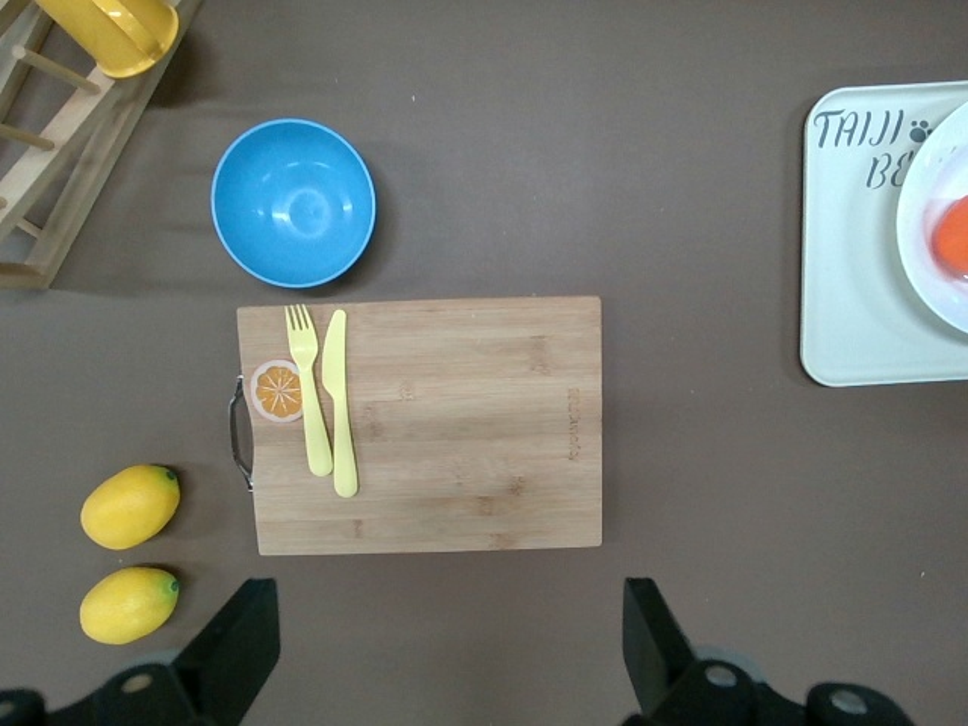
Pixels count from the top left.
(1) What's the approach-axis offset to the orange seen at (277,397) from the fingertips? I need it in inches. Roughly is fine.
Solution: 15
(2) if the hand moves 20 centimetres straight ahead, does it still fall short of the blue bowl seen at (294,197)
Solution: yep
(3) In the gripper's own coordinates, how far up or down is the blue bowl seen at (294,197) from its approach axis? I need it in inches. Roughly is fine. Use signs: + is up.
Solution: 7
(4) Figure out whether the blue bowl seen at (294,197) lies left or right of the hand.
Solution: left
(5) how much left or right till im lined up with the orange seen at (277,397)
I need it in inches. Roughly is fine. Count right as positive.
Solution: -7
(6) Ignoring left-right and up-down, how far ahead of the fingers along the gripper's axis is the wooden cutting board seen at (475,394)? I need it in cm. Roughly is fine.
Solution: 38
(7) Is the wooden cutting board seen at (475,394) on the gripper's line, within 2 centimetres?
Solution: yep
